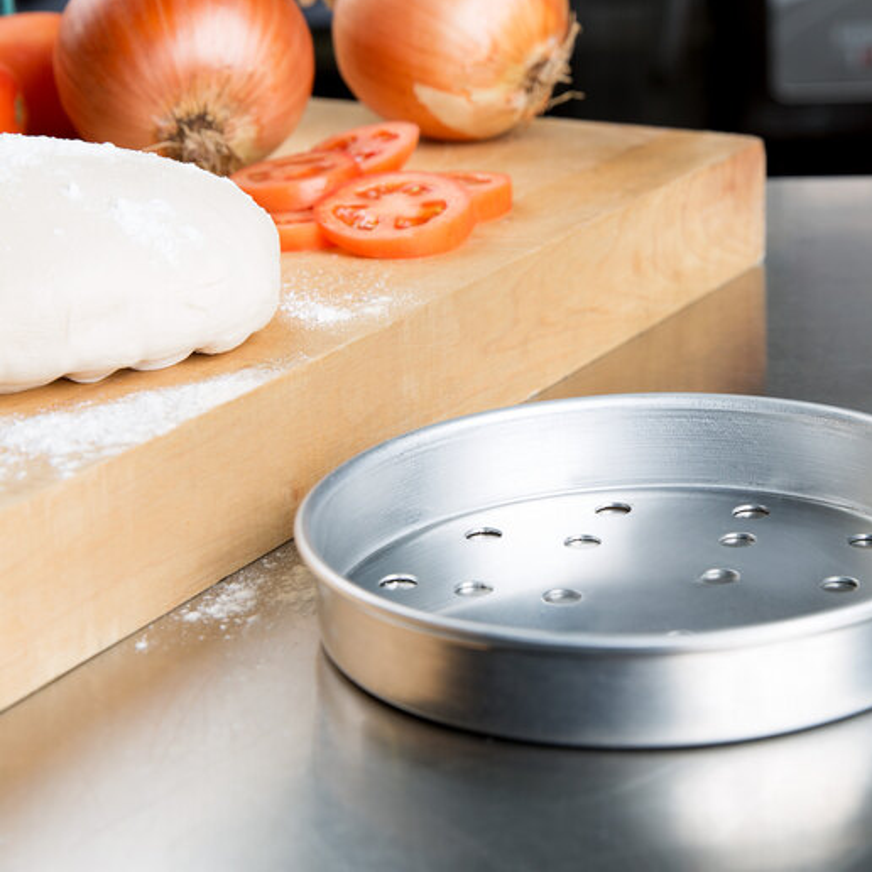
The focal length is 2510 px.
### Quick question, how long is the sliced tomato at (397, 215)?
Estimated 5.1 cm.

### So how far is the aluminum pizza pan at (651, 566) from the yellow onion at (446, 17)?
roughly 33.7 cm

### Do you think the aluminum pizza pan at (651, 566) or the sliced tomato at (397, 215) is closer to the camera?
The aluminum pizza pan is nearer the lens.

